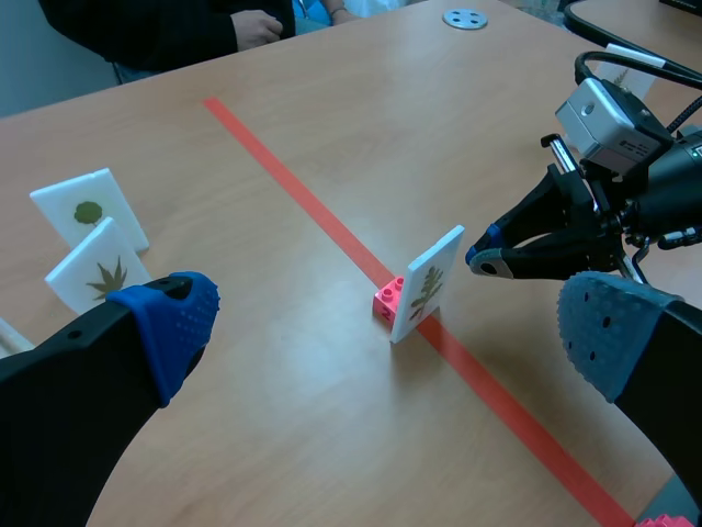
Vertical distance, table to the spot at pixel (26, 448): 235 millimeters
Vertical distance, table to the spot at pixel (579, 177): 126 millimeters
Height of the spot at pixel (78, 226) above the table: 46 millimeters
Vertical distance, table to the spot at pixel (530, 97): 0 millimeters
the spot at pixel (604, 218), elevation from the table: 125 millimeters
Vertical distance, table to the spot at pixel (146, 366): 218 millimeters
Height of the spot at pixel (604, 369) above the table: 217 millimeters
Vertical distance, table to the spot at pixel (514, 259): 88 millimeters
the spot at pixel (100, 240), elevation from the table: 78 millimeters
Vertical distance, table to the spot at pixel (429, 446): 0 millimeters
